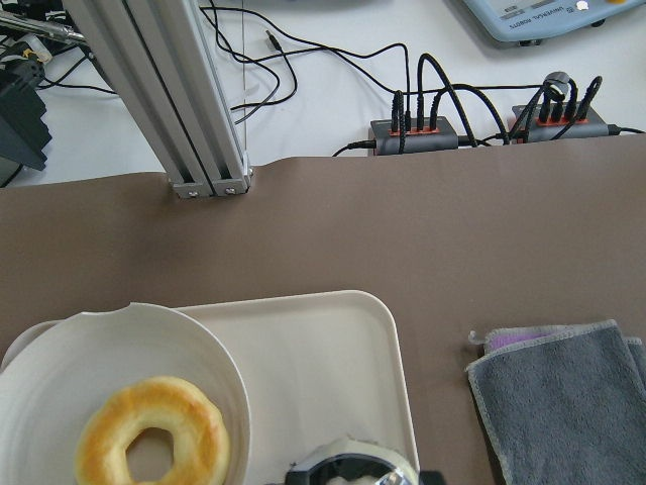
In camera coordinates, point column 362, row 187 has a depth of 16.7 inches.
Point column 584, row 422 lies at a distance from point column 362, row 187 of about 9.9 inches.
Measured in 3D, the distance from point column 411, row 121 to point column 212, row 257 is 11.6 inches.
